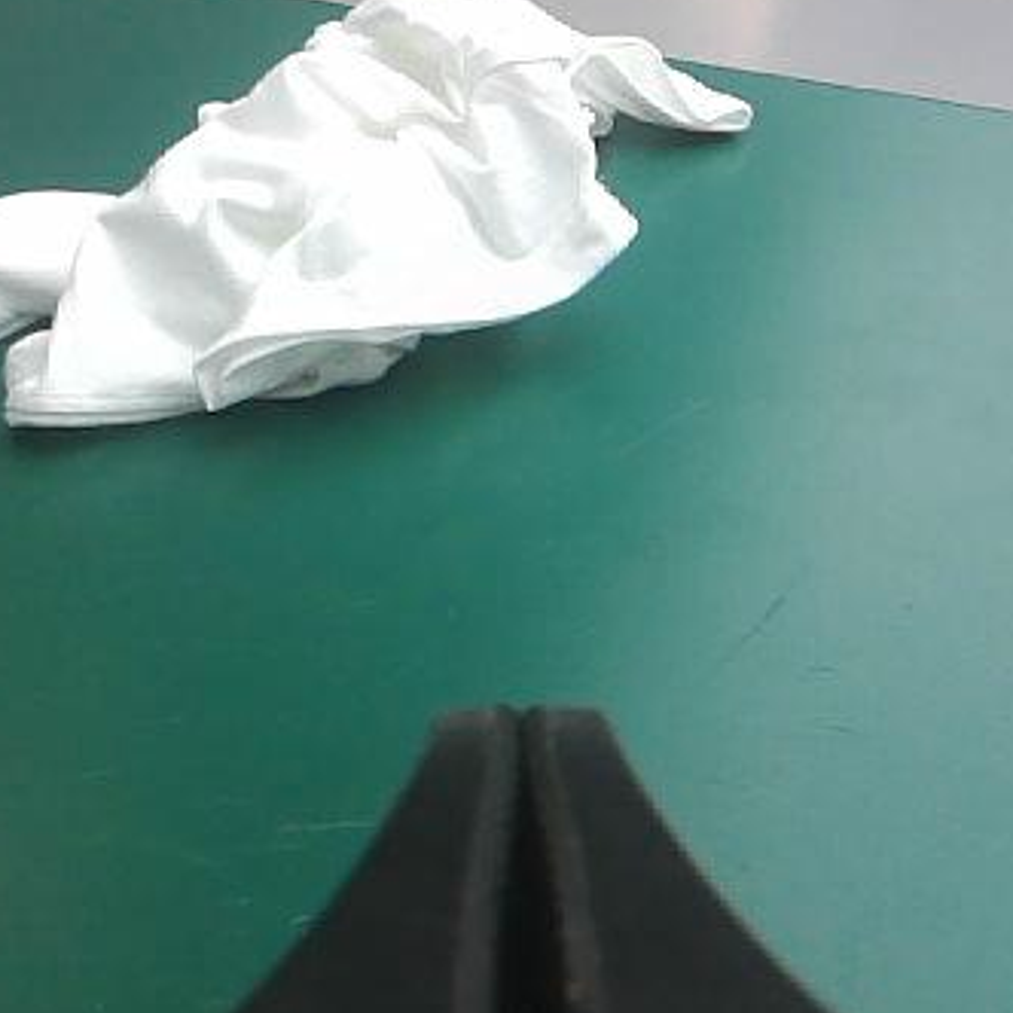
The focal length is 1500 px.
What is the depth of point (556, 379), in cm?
51.5
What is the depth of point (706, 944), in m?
0.084
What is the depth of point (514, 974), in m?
0.100
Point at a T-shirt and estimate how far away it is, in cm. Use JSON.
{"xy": [321, 209], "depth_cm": 48.5}
